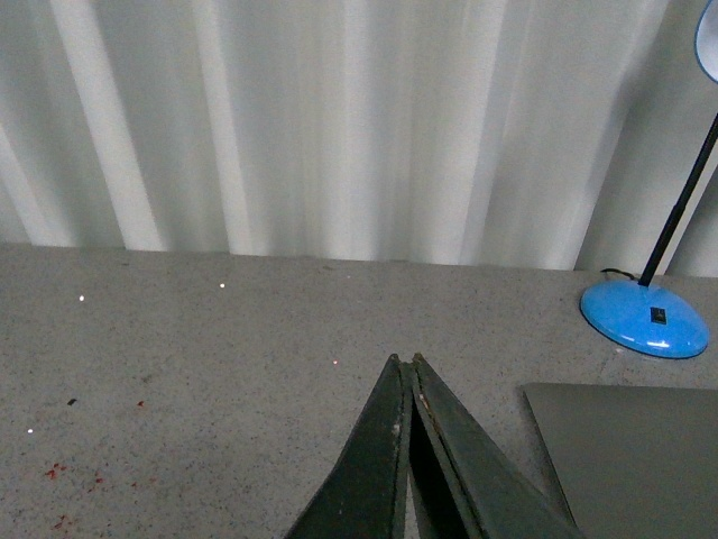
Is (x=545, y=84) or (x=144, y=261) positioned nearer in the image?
(x=545, y=84)

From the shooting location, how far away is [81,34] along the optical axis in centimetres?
49.4

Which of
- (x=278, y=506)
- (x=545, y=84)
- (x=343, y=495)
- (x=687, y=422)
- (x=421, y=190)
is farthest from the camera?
(x=421, y=190)

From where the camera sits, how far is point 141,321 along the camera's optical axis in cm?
50.8

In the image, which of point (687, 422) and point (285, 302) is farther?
point (285, 302)

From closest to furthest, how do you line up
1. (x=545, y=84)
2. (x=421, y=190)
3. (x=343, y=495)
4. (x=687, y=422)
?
1. (x=343, y=495)
2. (x=687, y=422)
3. (x=545, y=84)
4. (x=421, y=190)

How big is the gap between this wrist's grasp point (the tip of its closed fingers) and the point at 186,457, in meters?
0.322

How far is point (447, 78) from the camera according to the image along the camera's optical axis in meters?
0.514

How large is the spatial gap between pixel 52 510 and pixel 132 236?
1.327ft

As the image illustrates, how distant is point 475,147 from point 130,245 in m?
0.496

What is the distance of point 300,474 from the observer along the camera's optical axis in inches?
13.79

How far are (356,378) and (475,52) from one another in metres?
0.373

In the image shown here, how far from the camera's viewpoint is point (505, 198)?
604 millimetres

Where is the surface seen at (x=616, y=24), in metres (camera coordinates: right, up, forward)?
(0.276, 0.270, 0.475)

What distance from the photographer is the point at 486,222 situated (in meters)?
0.618

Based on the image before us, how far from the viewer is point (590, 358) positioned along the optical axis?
489mm

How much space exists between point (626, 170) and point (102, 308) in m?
0.686

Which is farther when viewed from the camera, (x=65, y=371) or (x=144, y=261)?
(x=144, y=261)

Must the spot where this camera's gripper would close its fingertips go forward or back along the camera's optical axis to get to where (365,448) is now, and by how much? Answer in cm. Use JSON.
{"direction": "back", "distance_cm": 3.2}

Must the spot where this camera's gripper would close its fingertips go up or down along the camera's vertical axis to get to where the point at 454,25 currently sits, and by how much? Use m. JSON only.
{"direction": "up", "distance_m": 0.293}

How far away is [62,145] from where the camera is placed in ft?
1.946

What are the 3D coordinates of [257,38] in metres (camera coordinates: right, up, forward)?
(-0.115, 0.270, 0.506)

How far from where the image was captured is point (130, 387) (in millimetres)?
421

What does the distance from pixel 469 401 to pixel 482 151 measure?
302mm

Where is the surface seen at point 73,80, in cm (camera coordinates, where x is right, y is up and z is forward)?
(-34.7, 23.9, 54.0)

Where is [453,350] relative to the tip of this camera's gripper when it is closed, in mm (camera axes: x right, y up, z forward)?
(95, -59, 386)

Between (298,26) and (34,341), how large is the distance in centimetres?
44.8
